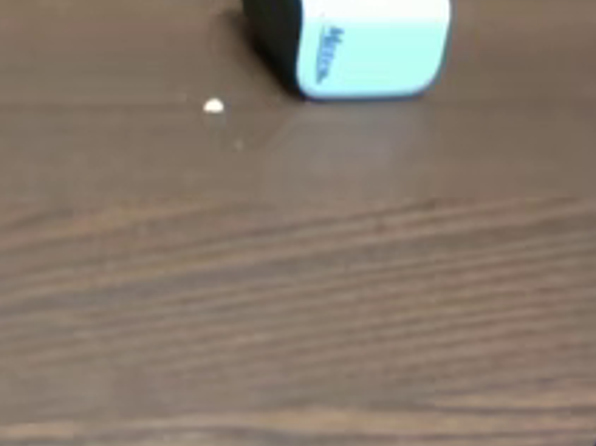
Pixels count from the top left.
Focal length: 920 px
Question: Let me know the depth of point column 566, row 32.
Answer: 67.6 centimeters.

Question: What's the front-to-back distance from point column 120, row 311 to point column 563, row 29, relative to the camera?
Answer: 33.5 centimeters.

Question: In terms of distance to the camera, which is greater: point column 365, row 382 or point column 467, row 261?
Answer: Point column 467, row 261.

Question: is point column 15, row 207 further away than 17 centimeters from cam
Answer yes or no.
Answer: Yes.

